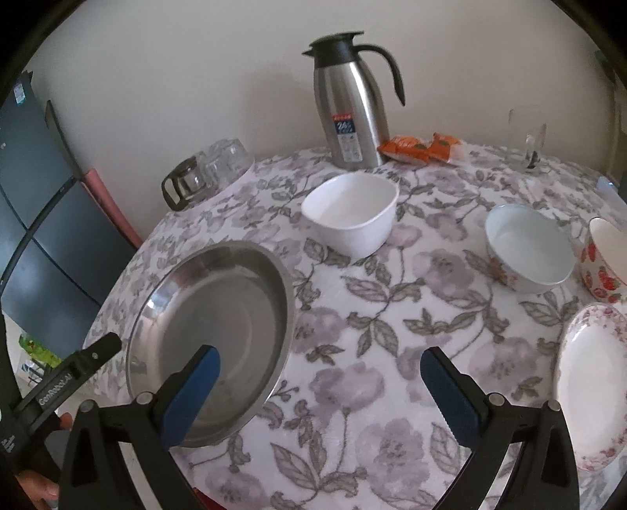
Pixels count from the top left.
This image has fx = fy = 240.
Q: The spot at (256, 173) — depth? I need it in inches. A rough figure will do. Spell it out.
A: twenty-two inches
Q: What's the range from the camera to the spot at (279, 133)? I need it in inches. A rough figure will do. Spell it out.
A: twenty-three inches
Q: Of the two, the spot at (376, 124) and the spot at (227, 408), which is closest to the camera?
A: the spot at (227, 408)
Q: When you look at this photo, can you tell me which of the two, the spot at (127, 243) or the spot at (482, 134), is positioned farther away from the camera that took it?
A: the spot at (127, 243)
